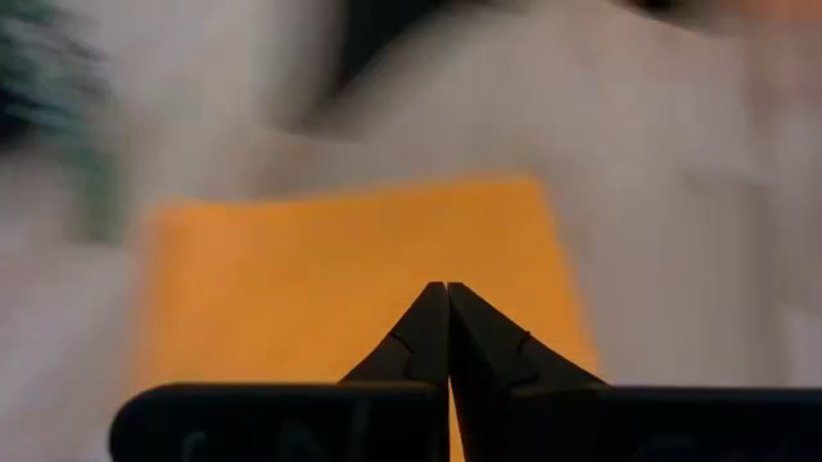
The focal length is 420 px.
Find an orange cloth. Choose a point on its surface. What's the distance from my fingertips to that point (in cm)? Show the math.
Where the fingertips would meet: at (453, 307), depth ≈ 11.0 cm
Orange cloth: at (287, 280), depth ≈ 20.1 cm
Ahead = object depth − fingertip depth = 20.1 − 11.0 = 9.1 cm
Right of the fingertips ≈ -7.2 cm
Down from the fingertips ≈ 0.3 cm
Total distance = √(ahead² + right² + down²) = √(9.1² + (-7.2)² + 0.3²) = 11.6 cm
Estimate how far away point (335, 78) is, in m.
0.26
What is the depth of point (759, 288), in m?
0.20
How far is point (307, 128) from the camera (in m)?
0.24
